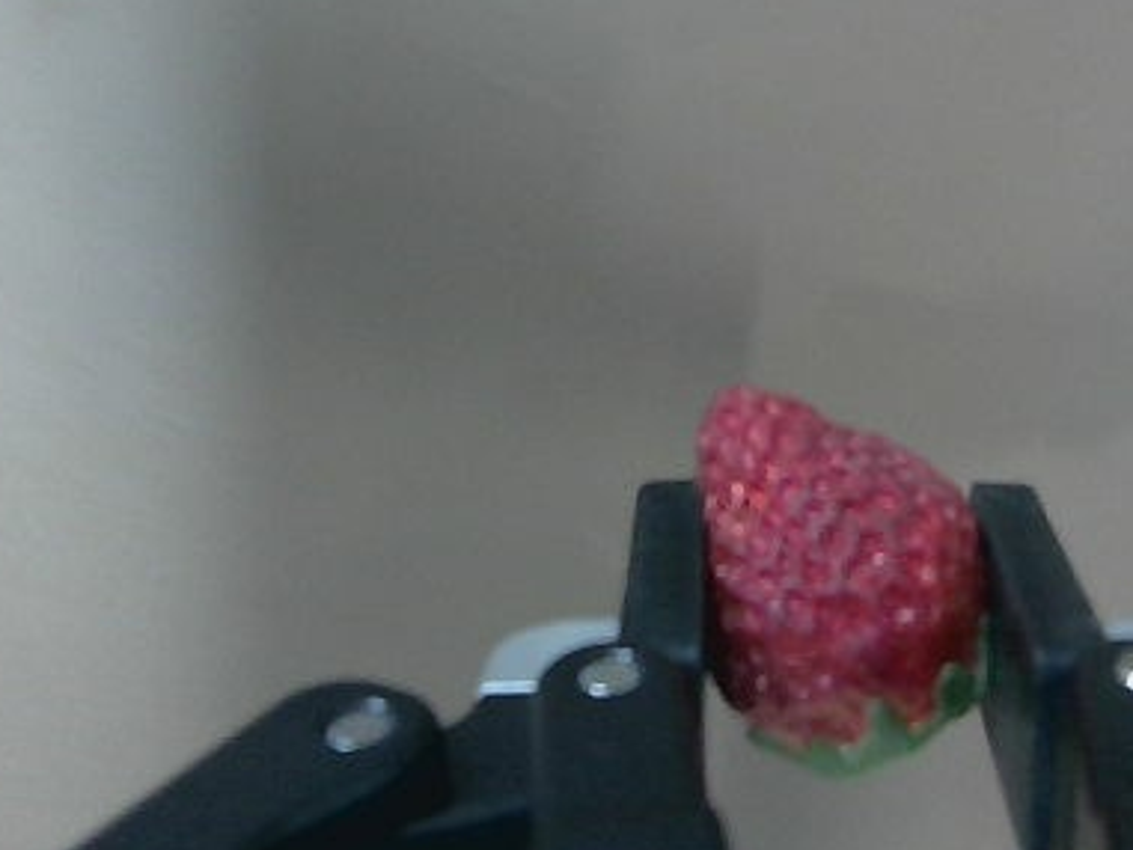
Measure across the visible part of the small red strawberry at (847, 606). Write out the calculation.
True span ≈ 3.4 cm
Endpoints: (830, 420), (862, 764)
Span in the image = √((862 - 830)² + (764 - 420)²) = 345 px
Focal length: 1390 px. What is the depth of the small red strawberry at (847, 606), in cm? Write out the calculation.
Distance from the camera = focal length × true span / span in the image = 1390 × 3.4 / 345 = 13.7 cm
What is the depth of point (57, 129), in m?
0.17
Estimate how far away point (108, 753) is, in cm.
20.2
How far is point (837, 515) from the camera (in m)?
0.14
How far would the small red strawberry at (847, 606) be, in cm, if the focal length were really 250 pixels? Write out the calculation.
Distance from the camera = focal length × true span / span in the image = 250 × 3.4 / 345 = 2.5 cm
